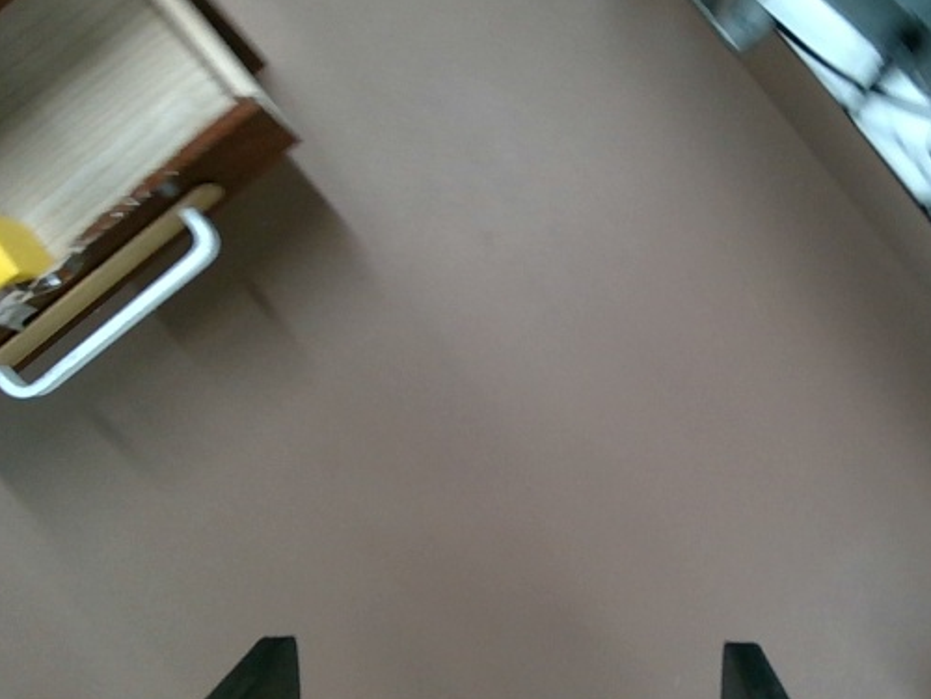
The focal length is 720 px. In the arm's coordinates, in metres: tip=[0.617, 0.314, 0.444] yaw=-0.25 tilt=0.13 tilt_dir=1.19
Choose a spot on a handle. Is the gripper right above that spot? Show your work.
Handle: pixel (207, 245)
Spot straight below the gripper: (540, 474)
Error right in the picture: about -0.208 m
Error up in the picture: about 0.165 m
Picture right, in the arm's axes = (cos(yaw), sin(yaw)) = (cos(-0.25), sin(-0.25)) = (0.969, -0.247)
Picture up, in the arm's axes = (-sin(yaw), cos(yaw)) = (0.247, 0.969)
Move = error right * picture right + error up * picture up = -0.208 * (0.969, -0.247) + 0.165 * (0.247, 0.969) = (-0.161, 0.211) m
Target = tip + move = (0.617, 0.314) + (-0.161, 0.211) = (0.456, 0.525) m
Length of the move = sqrt((-0.161)^2 + 0.211^2) = 0.265 m
Lined up (within 0.02 m)? 0.265 >= 0.02, so no
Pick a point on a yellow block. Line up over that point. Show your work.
Yellow block: pixel (4, 254)
Spot straight below the gripper: (540, 474)
Error right in the picture: about -0.314 m
Error up in the picture: about 0.153 m
Picture right, in the arm's axes = (cos(yaw), sin(yaw)) = (cos(-0.25), sin(-0.25)) = (0.969, -0.247)
Picture up, in the arm's axes = (-sin(yaw), cos(yaw)) = (0.247, 0.969)
Move = error right * picture right + error up * picture up = -0.314 * (0.969, -0.247) + 0.153 * (0.247, 0.969) = (-0.266, 0.226) m
Target = tip + move = (0.617, 0.314) + (-0.266, 0.226) = (0.351, 0.540) m
Length of the move = sqrt((-0.266)^2 + 0.226^2) = 0.349 m
Lined up before moving (within 0.02 m)? 0.349 >= 0.02, so no
